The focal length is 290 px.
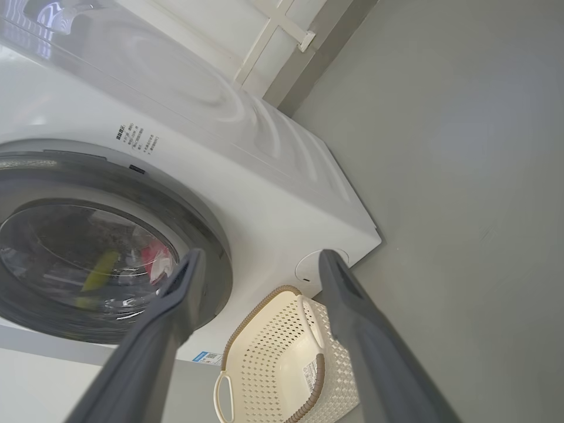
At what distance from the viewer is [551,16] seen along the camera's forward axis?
478mm

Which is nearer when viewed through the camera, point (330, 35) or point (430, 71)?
point (430, 71)

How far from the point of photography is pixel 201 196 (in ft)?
1.316

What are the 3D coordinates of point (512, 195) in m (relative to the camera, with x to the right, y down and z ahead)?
(0.321, -0.022, 0.430)

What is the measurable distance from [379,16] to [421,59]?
326 mm

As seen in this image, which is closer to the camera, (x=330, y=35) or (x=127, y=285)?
(x=127, y=285)

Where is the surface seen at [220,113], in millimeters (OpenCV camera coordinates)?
(-101, -161, 463)

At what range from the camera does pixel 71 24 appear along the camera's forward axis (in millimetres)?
351

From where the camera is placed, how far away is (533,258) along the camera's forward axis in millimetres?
383

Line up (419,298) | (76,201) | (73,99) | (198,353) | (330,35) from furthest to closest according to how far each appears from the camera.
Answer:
(330,35) → (198,353) → (419,298) → (76,201) → (73,99)

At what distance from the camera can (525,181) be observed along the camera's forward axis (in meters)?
0.424

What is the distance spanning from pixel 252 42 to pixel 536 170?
930 mm

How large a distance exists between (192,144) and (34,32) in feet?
0.702

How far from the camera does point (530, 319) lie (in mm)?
360

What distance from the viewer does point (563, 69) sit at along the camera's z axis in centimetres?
43.7

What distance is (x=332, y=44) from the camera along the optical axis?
96.3 centimetres

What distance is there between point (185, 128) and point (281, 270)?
31.1 centimetres

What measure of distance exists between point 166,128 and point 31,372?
1.706 metres

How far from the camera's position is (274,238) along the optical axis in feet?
1.585

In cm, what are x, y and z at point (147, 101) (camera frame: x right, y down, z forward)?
(-16.6, -13.5, 33.8)

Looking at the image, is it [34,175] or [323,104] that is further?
[323,104]

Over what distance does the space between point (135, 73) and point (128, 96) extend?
7.1 cm

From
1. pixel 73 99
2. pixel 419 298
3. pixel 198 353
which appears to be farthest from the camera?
pixel 198 353
